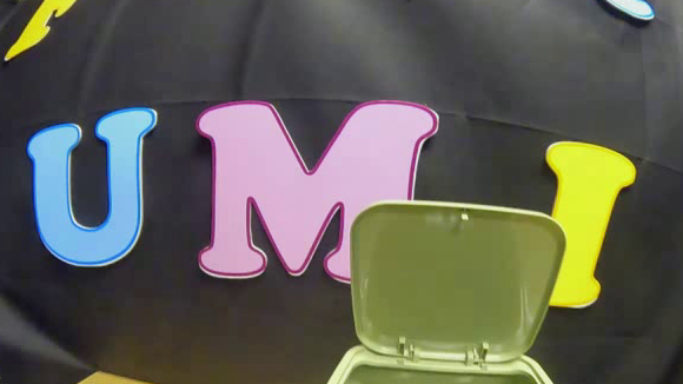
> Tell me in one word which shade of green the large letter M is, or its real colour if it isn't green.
Pink
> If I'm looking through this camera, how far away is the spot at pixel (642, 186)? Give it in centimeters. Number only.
46.7
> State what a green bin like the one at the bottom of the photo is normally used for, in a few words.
Holding rubbish
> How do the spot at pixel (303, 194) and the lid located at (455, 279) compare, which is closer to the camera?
lid located at (455, 279)
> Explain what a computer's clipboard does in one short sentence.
It temporarily holds copied or cut data so it can be pasted elsewhere.
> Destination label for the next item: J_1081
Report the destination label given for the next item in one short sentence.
The destination label is J_1081.
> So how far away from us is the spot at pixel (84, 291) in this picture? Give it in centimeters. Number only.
61.9
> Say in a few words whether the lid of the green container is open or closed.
It is open
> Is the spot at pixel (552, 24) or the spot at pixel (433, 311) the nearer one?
spot at pixel (433, 311)
